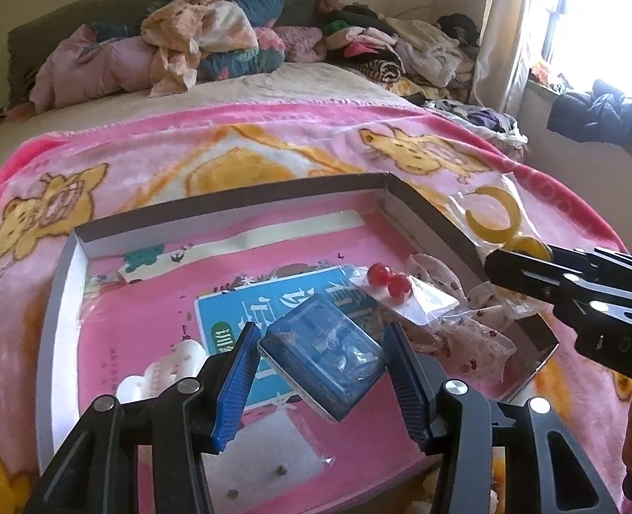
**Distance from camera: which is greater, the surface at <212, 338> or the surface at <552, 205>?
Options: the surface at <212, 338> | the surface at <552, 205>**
the surface at <552, 205>

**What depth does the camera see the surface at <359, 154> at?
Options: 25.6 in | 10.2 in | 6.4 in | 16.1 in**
16.1 in

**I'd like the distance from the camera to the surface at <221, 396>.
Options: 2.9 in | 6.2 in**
2.9 in

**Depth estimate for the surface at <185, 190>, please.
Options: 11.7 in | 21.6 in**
11.7 in

